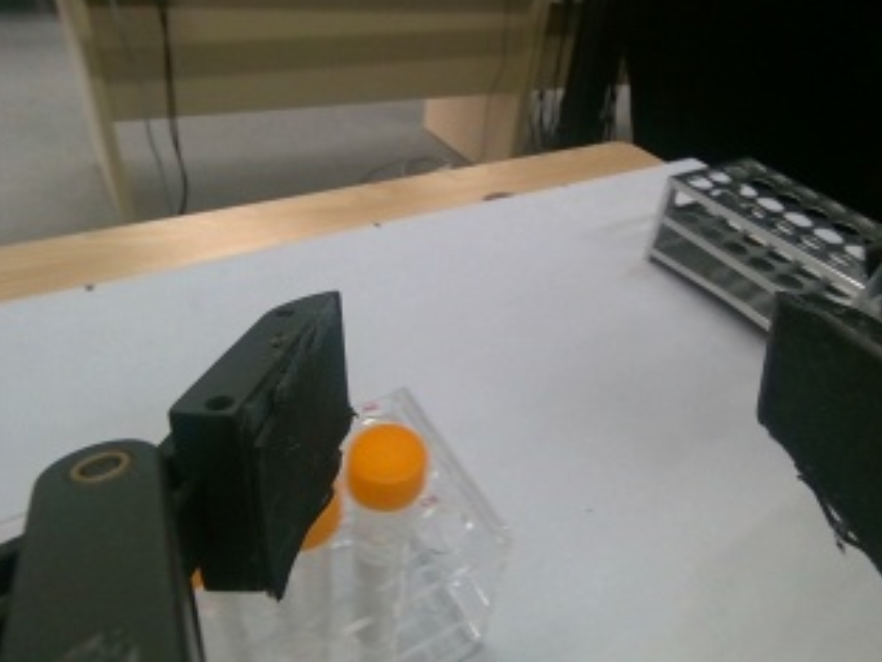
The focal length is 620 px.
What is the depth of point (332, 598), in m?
0.174
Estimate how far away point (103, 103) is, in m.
1.325
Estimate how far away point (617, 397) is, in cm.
36.7
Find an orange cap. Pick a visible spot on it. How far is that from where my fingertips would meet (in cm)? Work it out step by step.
Where the fingertips would meet: pixel (545, 333), depth ≈ 11.2 cm
Orange cap: pixel (388, 456), depth ≈ 15.8 cm
Ahead = object depth - fingertip depth = 15.8 - 11.2 = 4.6 cm
Right of the fingertips ≈ -3.6 cm
Down from the fingertips ≈ 3.2 cm
Straight-line distance = √(ahead² + right² + down²) = √(4.6² + (-3.6)² + 3.2²) = 6.7 cm
